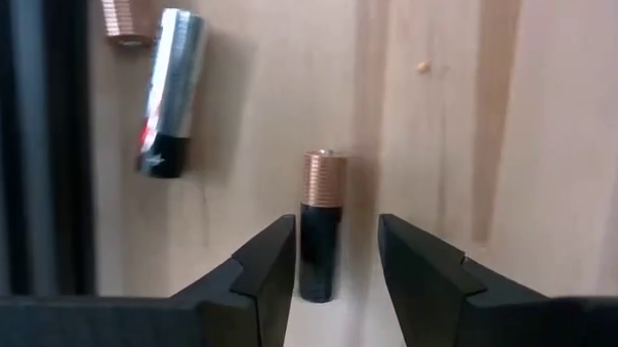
Query: So is the spot at x=563, y=284 further from the camera than 0.06 metres, would you say? Return a boolean.
Result: True
Query: The spot at x=179, y=165 or the spot at x=470, y=315, farther from camera?
Result: The spot at x=179, y=165.
Query: Camera-to-silvery battery at x=171, y=93 range? Roughly is fine.
Result: 0.09 metres.
Query: So how far away from us is the spot at x=466, y=227 in this picture? Roughly is fine.
Result: 0.12 metres.
Query: how far between the spot at x=466, y=227 and the silvery battery at x=171, y=93
Roughly is fine.
Result: 0.11 metres.
Query: How far is the spot at x=372, y=198 from where the picture was taken? Roughly is fine.
Result: 0.11 metres.
Query: Looking at this photo, what's the depth of the spot at x=88, y=159? Roughly is fine.
Result: 0.10 metres.
Query: How far into the scene is the spot at x=336, y=312, counting from the camera? Roughly is fine.
Result: 0.12 metres.
